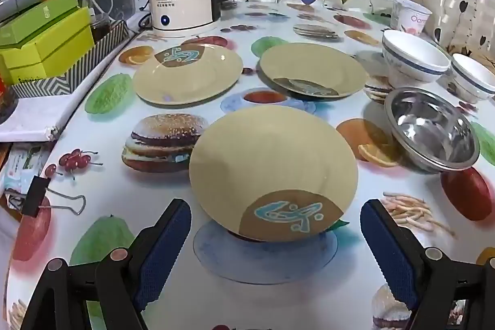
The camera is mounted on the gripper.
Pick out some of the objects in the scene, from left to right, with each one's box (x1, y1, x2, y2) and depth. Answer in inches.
1. beige plate: [133, 44, 243, 106]; 12.5 in
2. beige plate: [189, 105, 358, 241]; 8.7 in
3. beige plate: [260, 43, 368, 98]; 13.5 in
4. white bowl: [382, 30, 450, 87]; 11.1 in
5. stainless steel bowl: [385, 87, 480, 172]; 10.4 in

